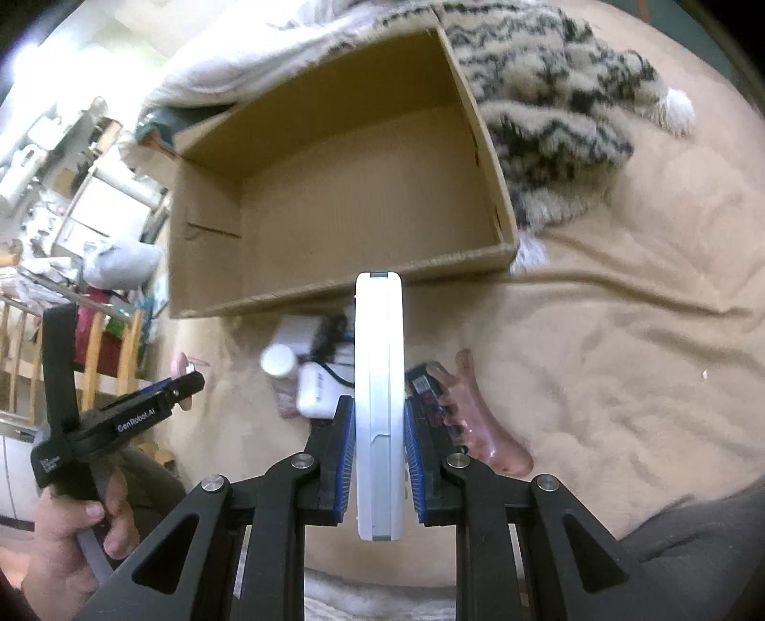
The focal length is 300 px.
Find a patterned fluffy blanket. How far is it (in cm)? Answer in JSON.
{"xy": [550, 120], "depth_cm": 15.5}
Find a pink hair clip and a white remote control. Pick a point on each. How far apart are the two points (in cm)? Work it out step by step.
Pink hair clip: pixel (483, 421), depth ≈ 18.1 cm
White remote control: pixel (379, 406), depth ≈ 11.1 cm
Gap across the image ≈ 7.5 cm
Depth gap = 18.1 - 11.1 = 7.0 cm
Total distance = sqrt(gap across the image^2 + depth gap^2) = sqrt(7.5^2 + 7.0^2) = 10.3 cm
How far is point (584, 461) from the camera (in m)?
0.152
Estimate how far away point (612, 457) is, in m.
0.143
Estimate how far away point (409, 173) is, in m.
0.241
